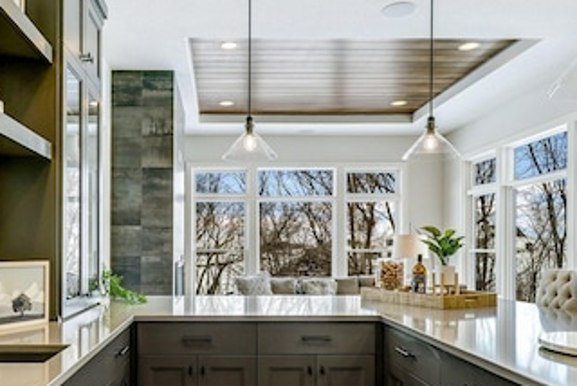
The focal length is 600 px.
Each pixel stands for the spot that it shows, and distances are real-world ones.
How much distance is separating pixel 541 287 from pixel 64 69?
2.96 meters

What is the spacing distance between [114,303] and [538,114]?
465 centimetres

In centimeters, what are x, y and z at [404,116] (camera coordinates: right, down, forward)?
(146, -96, 799)

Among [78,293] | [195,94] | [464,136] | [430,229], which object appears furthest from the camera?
[464,136]

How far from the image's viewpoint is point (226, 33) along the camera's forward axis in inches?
175

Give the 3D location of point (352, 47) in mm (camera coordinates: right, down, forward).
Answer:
(518, -1216, 5280)

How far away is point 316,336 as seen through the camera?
9.76ft

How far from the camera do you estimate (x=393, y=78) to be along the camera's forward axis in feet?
20.8

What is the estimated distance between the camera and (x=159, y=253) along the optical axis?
520 centimetres

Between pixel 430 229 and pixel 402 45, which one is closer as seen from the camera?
pixel 430 229

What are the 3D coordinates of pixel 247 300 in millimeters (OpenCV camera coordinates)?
(-266, 689, 3754)

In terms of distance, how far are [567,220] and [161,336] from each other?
443 centimetres

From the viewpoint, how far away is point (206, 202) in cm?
831

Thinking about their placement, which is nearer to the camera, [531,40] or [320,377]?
[320,377]

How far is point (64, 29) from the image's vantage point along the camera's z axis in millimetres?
2546

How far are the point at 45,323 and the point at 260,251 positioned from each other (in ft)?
19.9

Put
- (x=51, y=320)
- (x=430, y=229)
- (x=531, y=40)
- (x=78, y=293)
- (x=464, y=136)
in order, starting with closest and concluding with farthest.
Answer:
(x=51, y=320) < (x=78, y=293) < (x=430, y=229) < (x=531, y=40) < (x=464, y=136)

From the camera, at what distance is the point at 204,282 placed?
26.8ft

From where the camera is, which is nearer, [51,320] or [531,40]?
[51,320]

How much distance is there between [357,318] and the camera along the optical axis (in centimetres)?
299

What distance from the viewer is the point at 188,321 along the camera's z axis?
2901mm

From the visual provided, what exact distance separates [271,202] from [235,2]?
15.5ft

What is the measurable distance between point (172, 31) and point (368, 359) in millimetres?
2753
